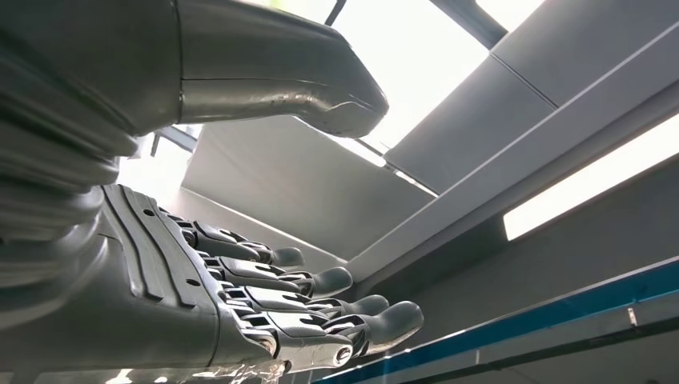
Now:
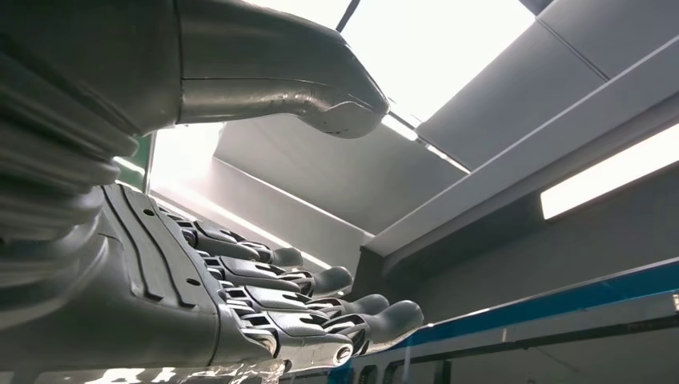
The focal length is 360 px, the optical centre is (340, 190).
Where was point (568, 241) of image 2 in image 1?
[532, 260]
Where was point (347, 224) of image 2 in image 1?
[319, 250]
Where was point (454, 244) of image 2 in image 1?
[425, 267]
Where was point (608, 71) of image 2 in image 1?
[556, 100]
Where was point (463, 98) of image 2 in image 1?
[427, 125]
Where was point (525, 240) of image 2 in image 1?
[493, 261]
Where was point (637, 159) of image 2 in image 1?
[587, 181]
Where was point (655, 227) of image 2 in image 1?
[609, 244]
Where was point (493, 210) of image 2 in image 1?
[461, 232]
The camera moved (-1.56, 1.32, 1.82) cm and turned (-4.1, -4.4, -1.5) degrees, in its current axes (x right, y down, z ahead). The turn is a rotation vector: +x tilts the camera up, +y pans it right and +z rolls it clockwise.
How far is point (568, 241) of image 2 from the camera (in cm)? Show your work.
In image 1: (532, 260)
Lens distortion: small
With the camera's turn undone = (532, 260) rotated by (4.1, 4.4, 1.5) degrees = (565, 242)
Parallax in x = 565 - 568 = -3 px, too small to triangulate
Estimated depth ≈ 295.6 cm
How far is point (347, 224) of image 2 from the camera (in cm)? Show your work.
In image 1: (319, 250)
Lens distortion: small
With the camera's turn undone = (319, 250) rotated by (4.1, 4.4, 1.5) degrees = (346, 224)
Parallax in x = 346 - 347 = -1 px, too small to triangulate
Estimated depth ≈ 480.4 cm
